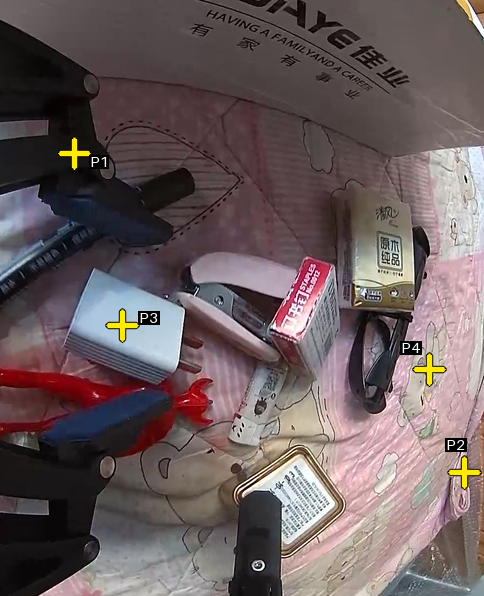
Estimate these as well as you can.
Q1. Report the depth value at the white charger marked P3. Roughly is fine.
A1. 10 centimeters

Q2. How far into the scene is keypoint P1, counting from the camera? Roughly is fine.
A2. 6 centimeters

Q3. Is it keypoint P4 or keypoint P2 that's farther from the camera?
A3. Keypoint P2

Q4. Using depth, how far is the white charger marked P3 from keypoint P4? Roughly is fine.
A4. 31 centimeters

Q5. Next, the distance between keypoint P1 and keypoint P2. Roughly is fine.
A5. 76 centimeters

